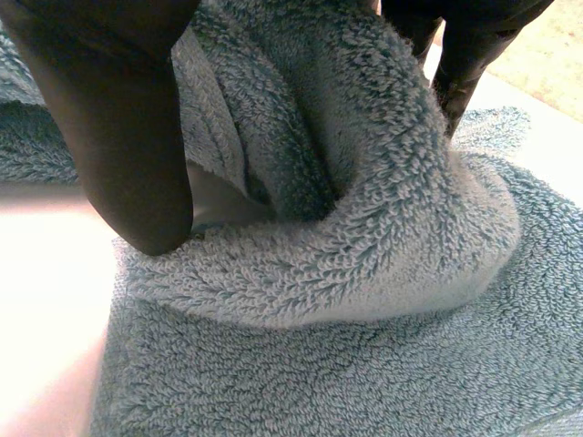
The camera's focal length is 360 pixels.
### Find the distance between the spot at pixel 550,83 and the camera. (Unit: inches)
roughly 20.2 inches

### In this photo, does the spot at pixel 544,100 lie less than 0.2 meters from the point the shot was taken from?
no

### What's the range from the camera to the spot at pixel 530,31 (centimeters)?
roughly 50.0 centimeters

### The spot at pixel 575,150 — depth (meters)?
roughly 0.430 meters

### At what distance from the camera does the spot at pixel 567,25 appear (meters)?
roughly 0.478 meters

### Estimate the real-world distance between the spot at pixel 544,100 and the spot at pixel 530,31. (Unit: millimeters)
roughly 100 millimeters

